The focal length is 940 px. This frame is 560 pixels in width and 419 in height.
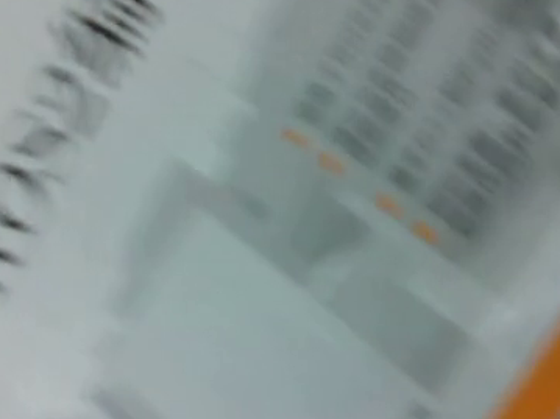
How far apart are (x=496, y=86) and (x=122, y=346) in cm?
10.4

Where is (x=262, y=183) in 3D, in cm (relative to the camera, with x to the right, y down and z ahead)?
(-0.4, -0.6, 20.6)

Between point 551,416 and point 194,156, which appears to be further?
point 194,156

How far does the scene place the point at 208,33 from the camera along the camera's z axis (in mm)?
212

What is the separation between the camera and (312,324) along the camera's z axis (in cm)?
20.0

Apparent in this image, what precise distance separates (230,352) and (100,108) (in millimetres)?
67

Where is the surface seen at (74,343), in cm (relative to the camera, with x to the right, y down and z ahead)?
(-5.1, 3.3, 22.9)

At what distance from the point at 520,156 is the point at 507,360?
3.9 cm

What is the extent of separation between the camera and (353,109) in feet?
0.65

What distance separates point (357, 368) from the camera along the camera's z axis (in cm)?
19.6

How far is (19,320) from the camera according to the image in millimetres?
239

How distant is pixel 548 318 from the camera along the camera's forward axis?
0.18 meters

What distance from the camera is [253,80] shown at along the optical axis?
0.21m

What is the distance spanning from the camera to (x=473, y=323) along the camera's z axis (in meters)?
0.19

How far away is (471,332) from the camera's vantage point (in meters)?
0.19

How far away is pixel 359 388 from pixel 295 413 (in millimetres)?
16

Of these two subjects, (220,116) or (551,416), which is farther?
(220,116)

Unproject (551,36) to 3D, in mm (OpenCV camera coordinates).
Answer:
(50, -32, 180)

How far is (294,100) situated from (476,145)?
4.0 cm

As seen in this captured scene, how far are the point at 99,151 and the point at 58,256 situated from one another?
28 millimetres

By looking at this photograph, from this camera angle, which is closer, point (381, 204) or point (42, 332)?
point (381, 204)
